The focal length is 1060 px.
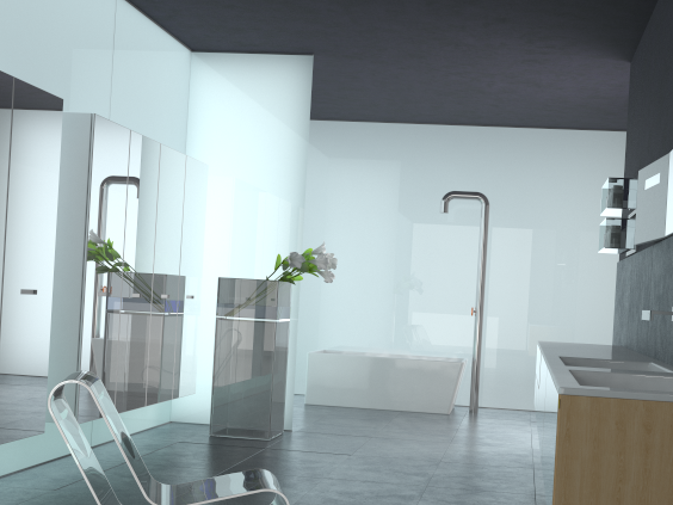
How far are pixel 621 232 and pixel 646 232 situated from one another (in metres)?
1.45

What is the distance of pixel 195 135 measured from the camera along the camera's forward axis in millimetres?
10898

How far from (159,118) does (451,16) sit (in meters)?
2.96

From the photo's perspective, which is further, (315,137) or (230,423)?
(315,137)

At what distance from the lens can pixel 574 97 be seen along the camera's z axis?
12.0m

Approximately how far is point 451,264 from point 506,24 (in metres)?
5.50

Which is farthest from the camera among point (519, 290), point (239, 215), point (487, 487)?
point (519, 290)

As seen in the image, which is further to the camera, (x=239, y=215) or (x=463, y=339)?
(x=463, y=339)

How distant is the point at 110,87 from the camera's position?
8.94 meters

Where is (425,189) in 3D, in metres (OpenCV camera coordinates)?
(1.21, -0.85, 14.32)

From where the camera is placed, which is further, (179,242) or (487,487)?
(179,242)

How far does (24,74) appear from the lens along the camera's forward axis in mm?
7459

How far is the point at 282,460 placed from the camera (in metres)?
8.70

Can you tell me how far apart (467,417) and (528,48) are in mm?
4842

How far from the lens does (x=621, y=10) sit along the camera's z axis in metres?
8.45

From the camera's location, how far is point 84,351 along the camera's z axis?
764cm

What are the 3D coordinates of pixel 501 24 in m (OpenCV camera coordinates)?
(1.42, -1.95, 9.13)

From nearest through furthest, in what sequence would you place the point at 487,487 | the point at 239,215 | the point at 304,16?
1. the point at 487,487
2. the point at 304,16
3. the point at 239,215

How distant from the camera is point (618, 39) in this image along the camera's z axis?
9365mm

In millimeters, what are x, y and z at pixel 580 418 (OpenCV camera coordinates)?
(899, 611, 3837)

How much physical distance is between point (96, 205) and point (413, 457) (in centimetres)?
352

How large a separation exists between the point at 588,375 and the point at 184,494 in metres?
2.29

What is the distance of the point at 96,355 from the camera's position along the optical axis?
7847 millimetres
